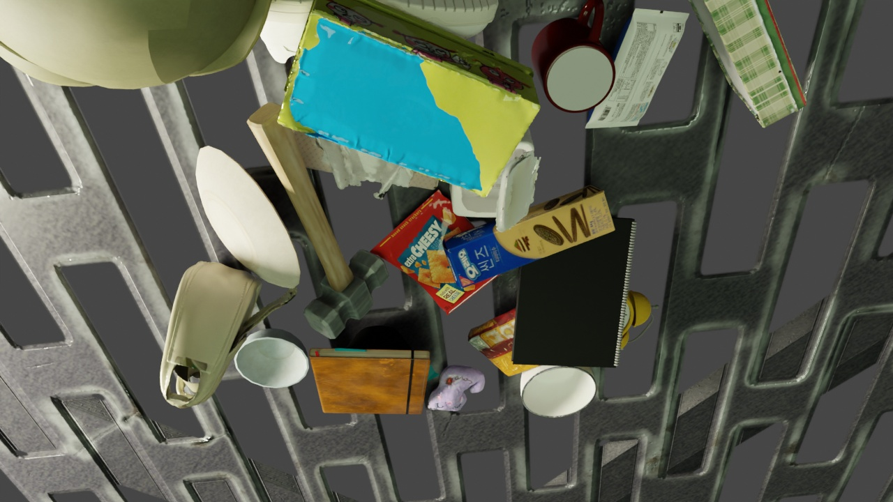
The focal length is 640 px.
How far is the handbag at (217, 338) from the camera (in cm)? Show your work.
Opposite edges: (258, 280), (162, 395)
Real size ≈ 18.3 cm
Size in the image = √((258 − 162)² + (395 − 280)²) = 150 px
Depth = focal length × real size ÷ size in the image = 640 × 18.3 ÷ 150 = 78.1 cm
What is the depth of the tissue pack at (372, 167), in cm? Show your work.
Opposite edges: (294, 134), (437, 186)
Real size ≈ 17.5 cm
Size in the image = √((437 − 294)² + (186 − 134)²) = 152 px
Depth = focal length × real size ÷ size in the image = 640 × 17.5 ÷ 152 = 73.7 cm
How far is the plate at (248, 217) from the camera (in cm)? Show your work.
Opposite edges: (198, 150), (294, 288)
Real size ≈ 19.3 cm
Size in the image = √((294 − 198)² + (288 − 150)²) = 168 px
Depth = focal length × real size ÷ size in the image = 640 × 19.3 ÷ 168 = 73.5 cm
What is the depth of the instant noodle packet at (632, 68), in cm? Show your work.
Opposite edges: (662, 11), (610, 127)
Real size ≈ 13.9 cm
Size in the image = √((662 − 610)² + (127 − 11)²) = 127 px
Depth = focal length × real size ÷ size in the image = 640 × 13.9 ÷ 127 = 70.0 cm
